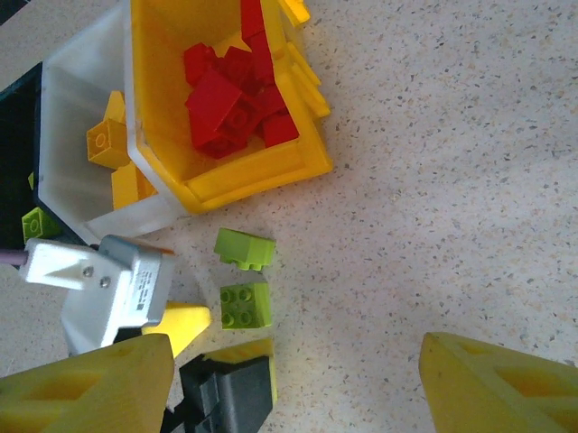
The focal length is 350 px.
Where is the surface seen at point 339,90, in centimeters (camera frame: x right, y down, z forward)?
(3.7, -9.8, 26.7)

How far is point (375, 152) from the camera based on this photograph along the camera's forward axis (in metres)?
0.246

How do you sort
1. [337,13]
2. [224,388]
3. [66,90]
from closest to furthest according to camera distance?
[224,388]
[337,13]
[66,90]

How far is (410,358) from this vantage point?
21.5 centimetres

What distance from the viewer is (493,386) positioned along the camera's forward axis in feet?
0.206

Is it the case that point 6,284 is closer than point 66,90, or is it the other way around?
point 66,90

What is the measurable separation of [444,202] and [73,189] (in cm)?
30.6

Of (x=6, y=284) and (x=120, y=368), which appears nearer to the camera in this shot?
(x=120, y=368)

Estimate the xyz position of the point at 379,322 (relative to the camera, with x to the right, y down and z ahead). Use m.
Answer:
(0.057, 0.066, 0.227)

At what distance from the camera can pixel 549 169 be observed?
0.197 m

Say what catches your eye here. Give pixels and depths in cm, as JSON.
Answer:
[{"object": "yellow-orange bin", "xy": [158, 90], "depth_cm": 26.4}, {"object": "white bin", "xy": [77, 135], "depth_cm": 33.1}]

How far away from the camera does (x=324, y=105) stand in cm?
24.9

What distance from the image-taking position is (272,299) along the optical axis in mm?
266

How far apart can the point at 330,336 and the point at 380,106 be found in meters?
0.164

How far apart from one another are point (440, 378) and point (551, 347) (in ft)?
0.484

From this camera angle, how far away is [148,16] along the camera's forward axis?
276mm

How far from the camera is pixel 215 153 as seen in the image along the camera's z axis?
0.971 feet

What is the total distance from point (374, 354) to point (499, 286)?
0.280 feet
